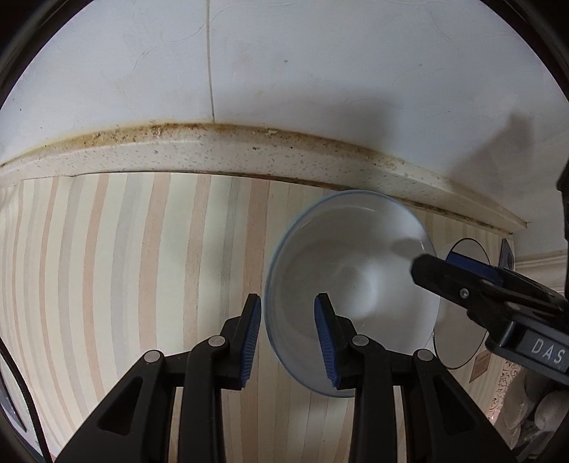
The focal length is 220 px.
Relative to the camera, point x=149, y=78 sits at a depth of 3.3 in.
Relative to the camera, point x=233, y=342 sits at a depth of 3.0 in.
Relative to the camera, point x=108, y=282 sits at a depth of 5.6 in.
